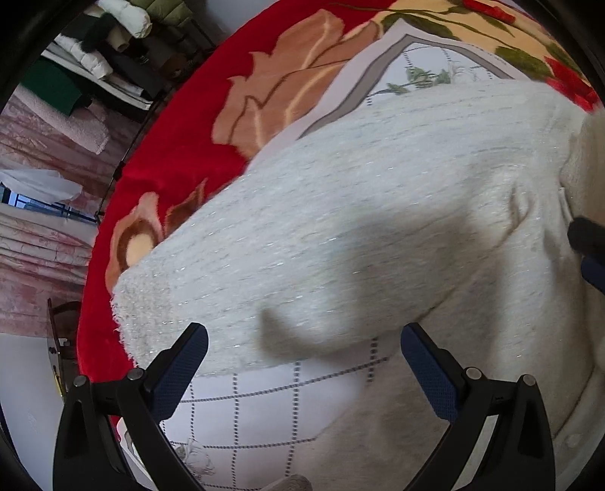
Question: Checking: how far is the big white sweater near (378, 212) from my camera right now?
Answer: 14.0 centimeters

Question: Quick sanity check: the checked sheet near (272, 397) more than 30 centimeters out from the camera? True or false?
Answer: false

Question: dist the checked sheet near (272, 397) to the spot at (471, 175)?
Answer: 21.0 centimeters

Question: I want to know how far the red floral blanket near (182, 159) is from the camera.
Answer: 21.4 centimeters

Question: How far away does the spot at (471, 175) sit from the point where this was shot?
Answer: 12.4 centimeters

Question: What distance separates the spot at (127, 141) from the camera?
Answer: 99.0 centimeters

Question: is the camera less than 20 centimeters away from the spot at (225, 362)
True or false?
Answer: true

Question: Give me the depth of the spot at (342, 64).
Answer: 17.7 centimeters

